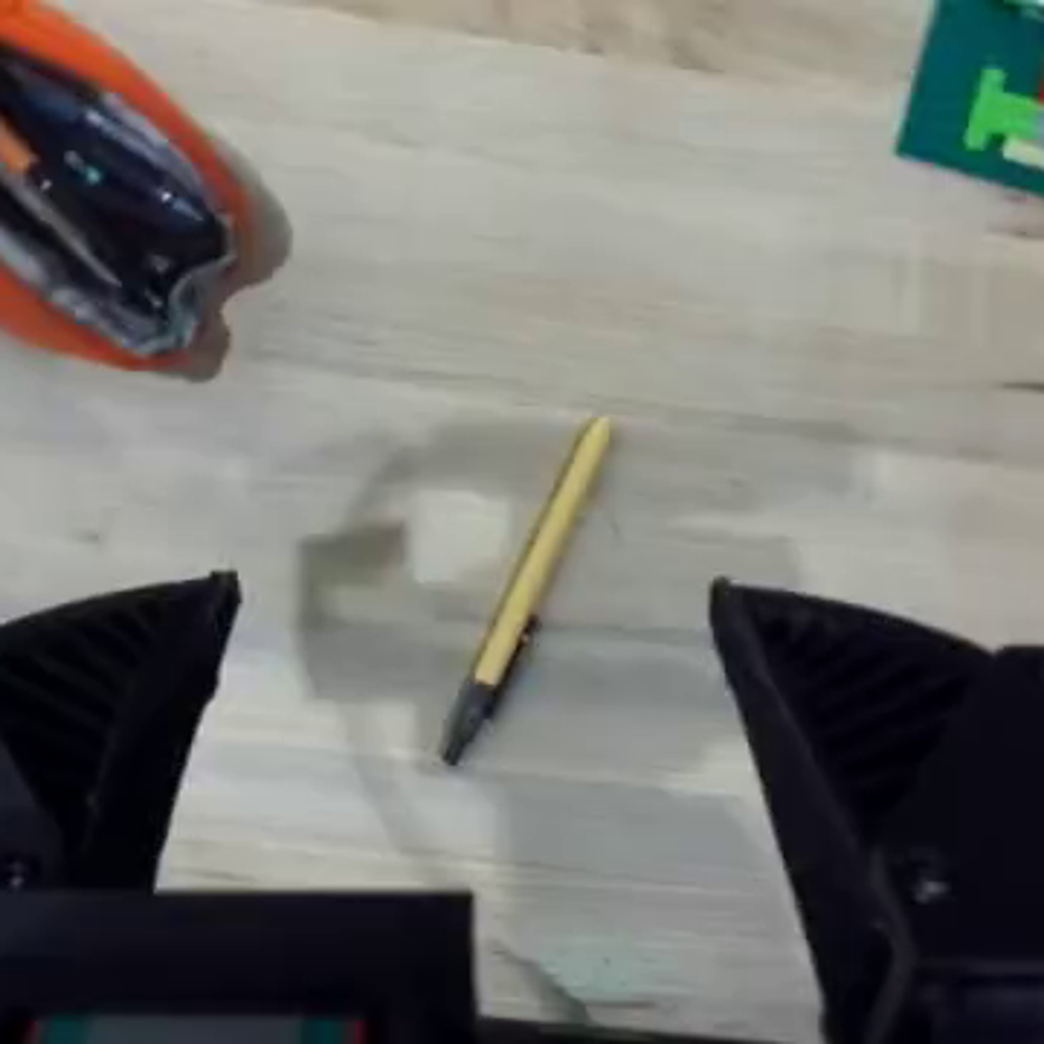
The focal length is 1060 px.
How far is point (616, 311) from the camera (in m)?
0.416
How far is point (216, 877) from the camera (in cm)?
41.6
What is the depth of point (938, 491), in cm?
42.4
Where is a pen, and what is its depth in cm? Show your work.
Pixel: (514, 622)
Opposite edges: (451, 765), (604, 418)
Size in pixels = √((604 - 451)² + (765 - 418)²) = 379 px
True size ≈ 14.7 cm
Depth = focal length · true size / size in pixels = 1060 · 14.7 / 379 = 41.1 cm
